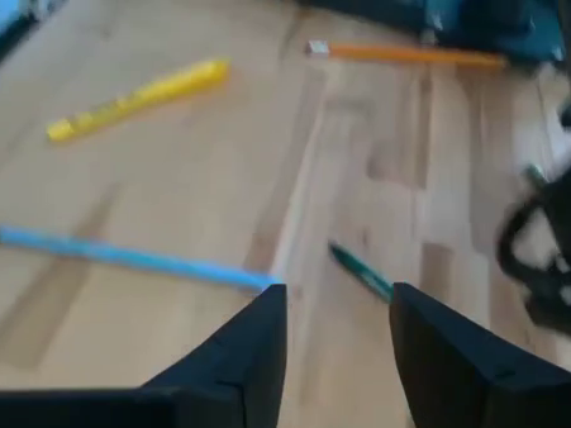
Splitting the image with a vertical line between the green pencil near (350, 261) and the blue pencil near (12, 236), is the blue pencil near (12, 236) in the left or right part?
A: right
B: left
B

Moving a pointer leftward across the image, is the yellow pencil near (200, 76) reached after the blue pencil near (12, 236)?
A: no
B: yes
A

A curtain drawn across the picture starting from the right side would cover which first, the yellow pencil near (200, 76) or the green pencil near (350, 261)?
A: the yellow pencil
B: the green pencil
B

Zoomed in at the top of this image and scrolling down, which of the yellow pencil near (200, 76) or the green pencil near (350, 261) comes into view first?
A: the green pencil
B: the yellow pencil
B

